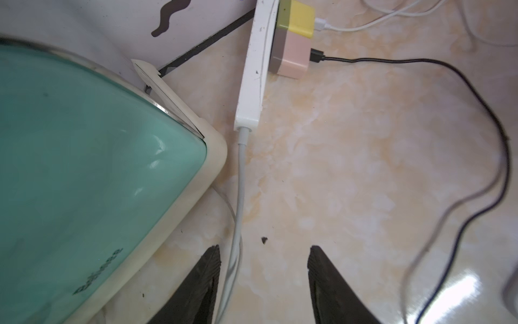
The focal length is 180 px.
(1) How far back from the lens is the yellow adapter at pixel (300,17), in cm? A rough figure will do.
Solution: 21 cm.
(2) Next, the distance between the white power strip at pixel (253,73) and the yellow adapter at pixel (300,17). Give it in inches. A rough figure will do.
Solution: 4 in.
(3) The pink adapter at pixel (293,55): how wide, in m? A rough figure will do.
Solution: 0.04 m.
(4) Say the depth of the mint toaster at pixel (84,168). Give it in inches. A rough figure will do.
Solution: 4 in.
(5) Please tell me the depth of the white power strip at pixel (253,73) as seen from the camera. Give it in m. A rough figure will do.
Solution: 0.19 m.
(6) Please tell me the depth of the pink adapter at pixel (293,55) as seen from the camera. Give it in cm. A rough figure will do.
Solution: 20 cm.
